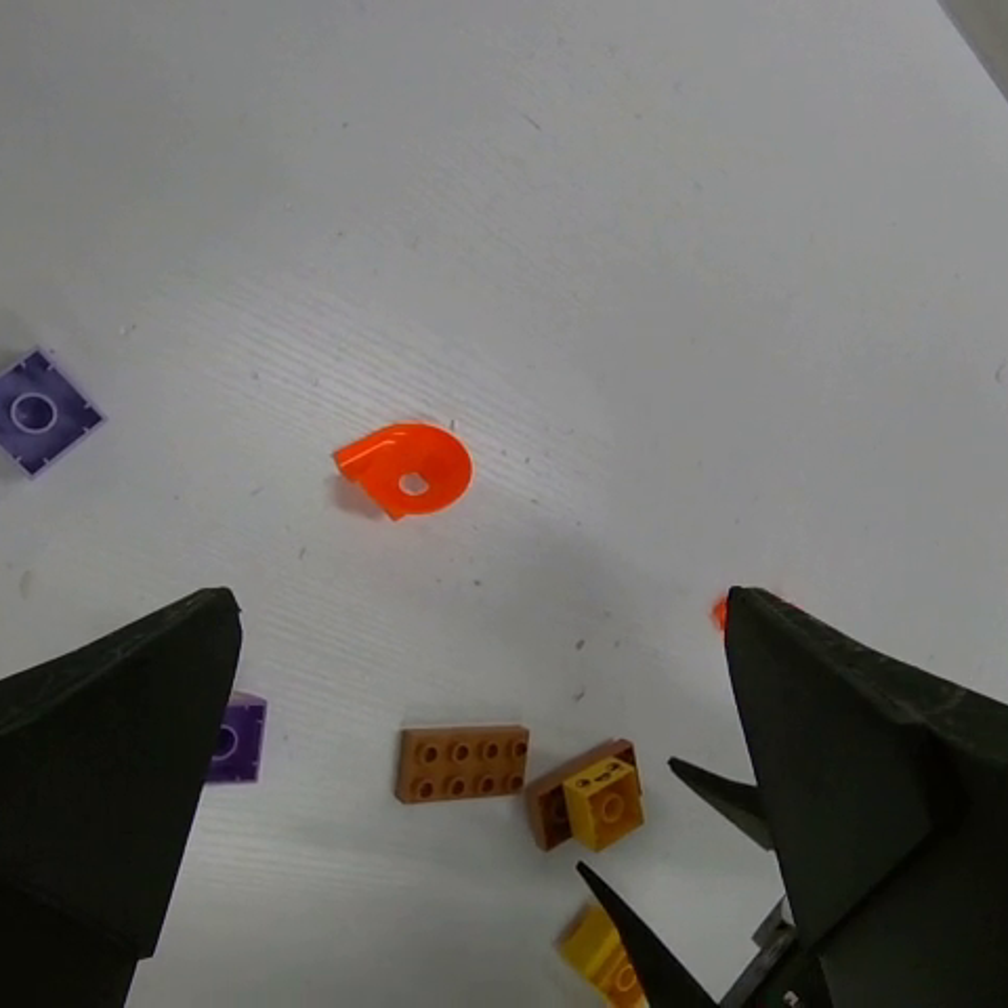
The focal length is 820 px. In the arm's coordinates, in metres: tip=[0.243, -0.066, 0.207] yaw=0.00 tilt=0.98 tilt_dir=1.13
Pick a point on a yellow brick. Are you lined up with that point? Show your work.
Yellow brick: pixel (601, 796)
Where the gripper would land if it went straight down: (214, 543)
Offset right in the picture: about 0.174 m
Offset up in the picture: about -0.130 m
Picture right, in the arm's axes = (cos(yaw), sin(yaw)) = (cos(0.00), sin(0.00)) = (1.000, 0.000)
Picture up, in the arm's axes = (-sin(yaw), cos(yaw)) = (0.000, 1.000)
Move = offset right * picture right + offset up * picture up = 0.174 * (1.000, 0.000) + (-0.130) * (0.000, 1.000) = (0.174, -0.130) m
Goal = tip + move = (0.243, -0.066) + (0.174, -0.130) = (0.417, -0.196) m
Distance to move = sqrt(0.174^2 + (-0.130)^2) = 0.217 m
Lined up (within 0.02 m)? 0.217 >= 0.02, so no
